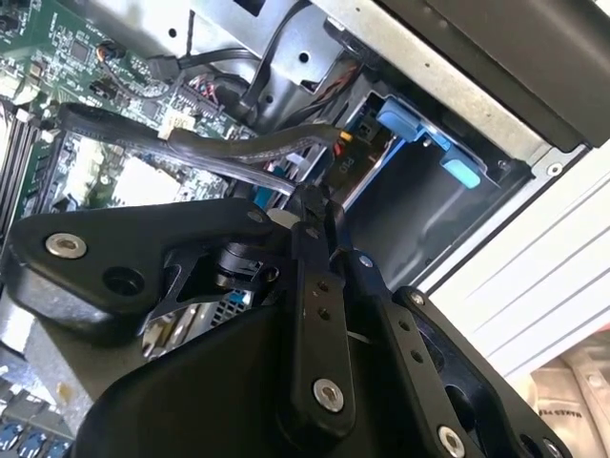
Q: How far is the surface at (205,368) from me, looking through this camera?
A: 6.6 cm
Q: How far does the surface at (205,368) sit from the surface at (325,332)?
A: 2.5 cm
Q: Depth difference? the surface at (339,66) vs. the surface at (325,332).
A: 11.2 cm
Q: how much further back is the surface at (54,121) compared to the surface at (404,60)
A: 17.2 cm
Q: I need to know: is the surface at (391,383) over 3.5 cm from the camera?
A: Yes
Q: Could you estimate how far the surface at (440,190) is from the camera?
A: 20.4 cm
